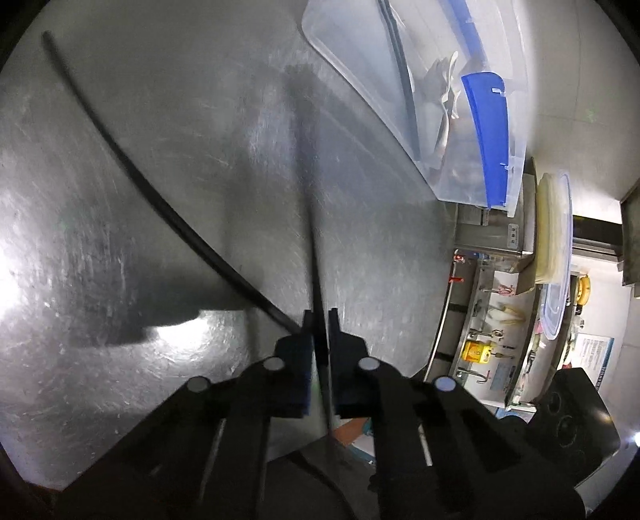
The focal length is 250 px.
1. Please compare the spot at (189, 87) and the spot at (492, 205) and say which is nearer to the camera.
The spot at (189, 87).
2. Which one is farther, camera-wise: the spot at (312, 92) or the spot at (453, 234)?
The spot at (453, 234).
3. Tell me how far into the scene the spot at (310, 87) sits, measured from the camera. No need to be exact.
~14 cm.
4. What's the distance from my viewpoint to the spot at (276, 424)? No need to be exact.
~15 cm.
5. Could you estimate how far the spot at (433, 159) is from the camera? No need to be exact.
~28 cm.
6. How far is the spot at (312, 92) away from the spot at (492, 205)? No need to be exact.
~28 cm.
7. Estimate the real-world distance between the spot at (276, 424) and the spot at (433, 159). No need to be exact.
~33 cm.
